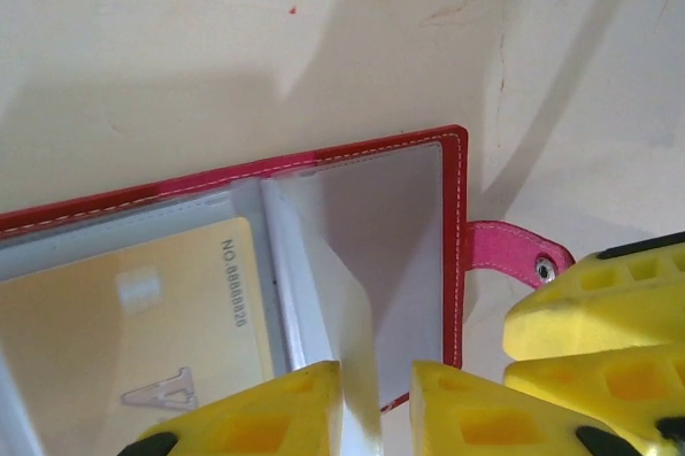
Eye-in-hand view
Suppose a robot must pull the tan-orange VIP credit card at x=123, y=339, not push it, so it ends up further off-centre in the image. Which side of the tan-orange VIP credit card at x=123, y=339 should the gripper hold, left or right?
Answer:
Left
Swiping the tan-orange VIP credit card at x=123, y=339 away from the gripper: right or left, from the camera's view?
Answer:
Left
